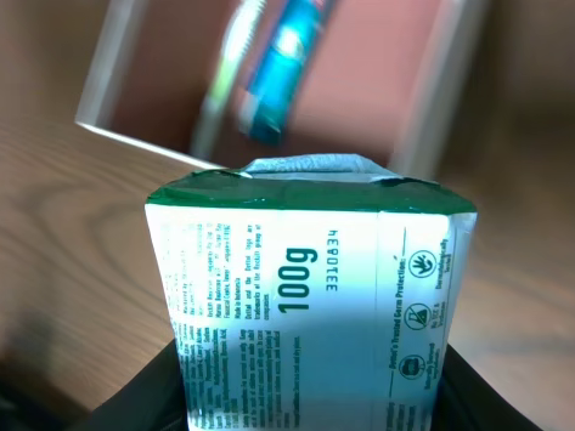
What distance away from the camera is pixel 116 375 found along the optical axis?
0.33 metres

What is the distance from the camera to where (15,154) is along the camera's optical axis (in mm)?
415

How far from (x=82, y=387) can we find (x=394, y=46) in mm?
369

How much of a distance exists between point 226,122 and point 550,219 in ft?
0.74

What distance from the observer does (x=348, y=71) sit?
0.870 ft

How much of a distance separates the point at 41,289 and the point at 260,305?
15.33 inches

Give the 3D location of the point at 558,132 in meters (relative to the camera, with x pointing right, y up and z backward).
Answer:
(0.153, 0.047, -0.212)

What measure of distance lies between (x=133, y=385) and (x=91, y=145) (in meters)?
0.35

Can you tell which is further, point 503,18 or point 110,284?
point 110,284

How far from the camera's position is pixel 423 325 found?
0.209ft

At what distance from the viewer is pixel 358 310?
2.53 inches

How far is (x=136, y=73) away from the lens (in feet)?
0.84

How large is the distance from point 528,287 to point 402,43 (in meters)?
0.17

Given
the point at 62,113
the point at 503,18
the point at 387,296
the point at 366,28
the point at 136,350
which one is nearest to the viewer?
the point at 387,296

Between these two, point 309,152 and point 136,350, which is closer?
point 309,152

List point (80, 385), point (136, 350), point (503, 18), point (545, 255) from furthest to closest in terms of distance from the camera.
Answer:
point (80, 385) → point (136, 350) → point (503, 18) → point (545, 255)

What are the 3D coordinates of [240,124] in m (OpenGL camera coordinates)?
(-0.035, 0.068, -0.299)

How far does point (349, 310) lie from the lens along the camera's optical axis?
0.211ft

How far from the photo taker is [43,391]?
36.7 centimetres

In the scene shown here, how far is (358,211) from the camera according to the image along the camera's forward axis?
61mm

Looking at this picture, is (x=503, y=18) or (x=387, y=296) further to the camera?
(x=503, y=18)

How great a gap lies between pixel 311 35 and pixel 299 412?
0.821ft

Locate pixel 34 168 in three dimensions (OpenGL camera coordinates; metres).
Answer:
(-0.247, 0.047, -0.400)
